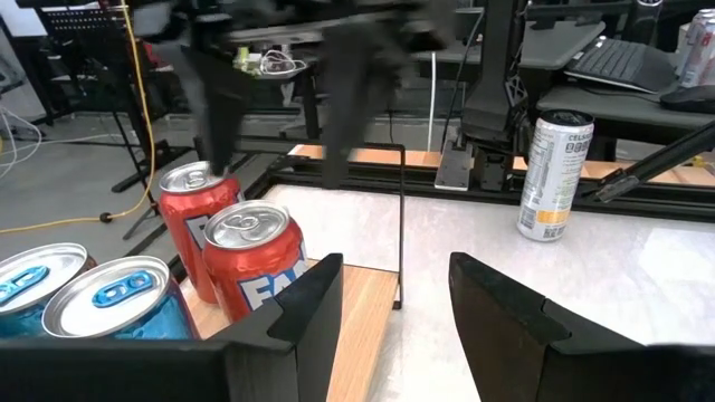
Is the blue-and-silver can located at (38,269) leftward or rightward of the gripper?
left

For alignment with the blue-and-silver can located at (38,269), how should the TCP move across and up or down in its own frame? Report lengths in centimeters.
left 17.3 and down 3.7

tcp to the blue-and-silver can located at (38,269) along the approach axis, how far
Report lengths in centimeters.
6.1

